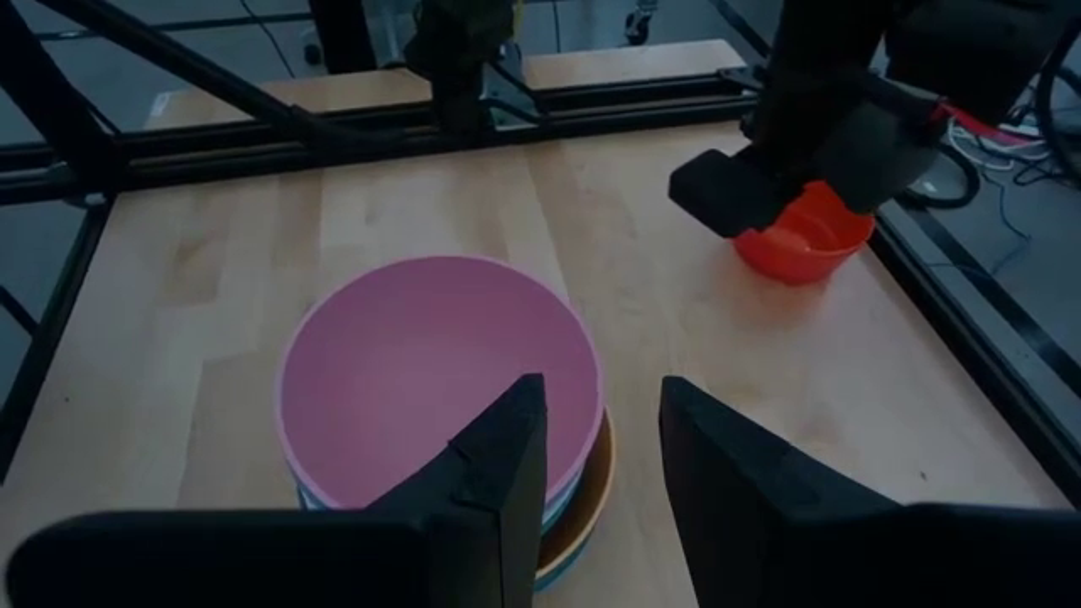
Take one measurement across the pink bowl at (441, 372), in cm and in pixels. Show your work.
Physical span: about 14.9 cm
Edge pixels: (281, 375), (601, 395)
Span in the image = sqrt((601 - 281)^2 + (395 - 375)^2) = 321 px
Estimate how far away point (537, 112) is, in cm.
62.0
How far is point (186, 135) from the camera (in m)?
0.586
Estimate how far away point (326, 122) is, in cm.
56.1
